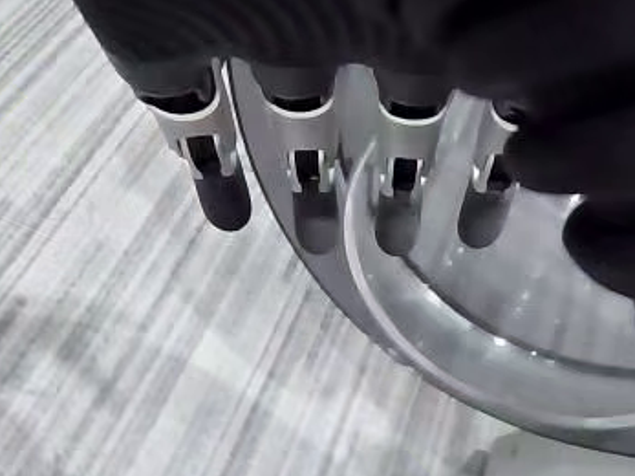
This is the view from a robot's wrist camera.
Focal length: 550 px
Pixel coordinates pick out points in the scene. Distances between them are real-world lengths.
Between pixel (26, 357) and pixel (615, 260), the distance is 64.5 cm.
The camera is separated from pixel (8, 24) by 79.8 cm.
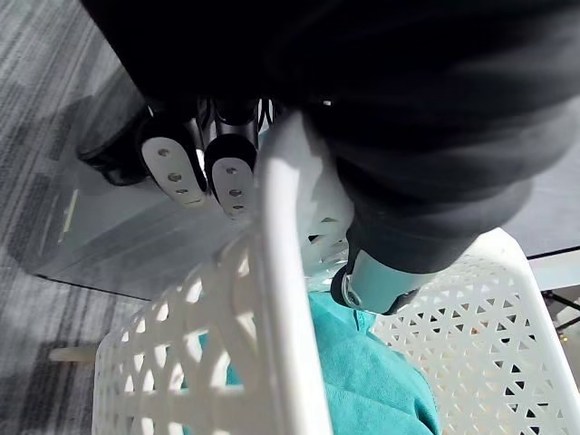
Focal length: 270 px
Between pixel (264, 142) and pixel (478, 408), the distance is 23.6 cm.
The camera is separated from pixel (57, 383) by 53.7 cm.
